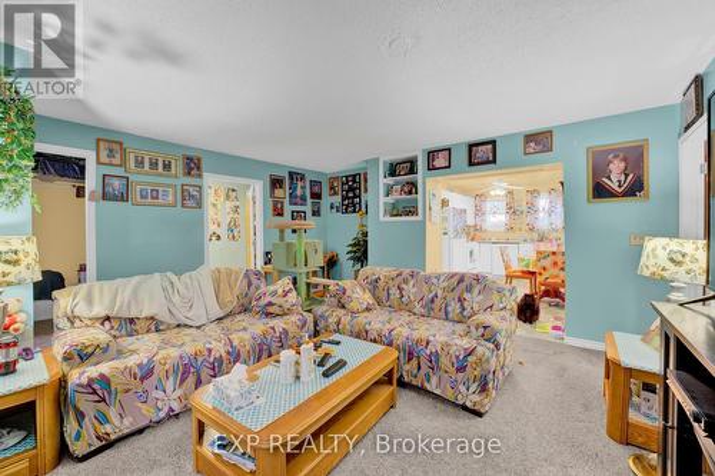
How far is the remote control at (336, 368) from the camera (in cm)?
183.3
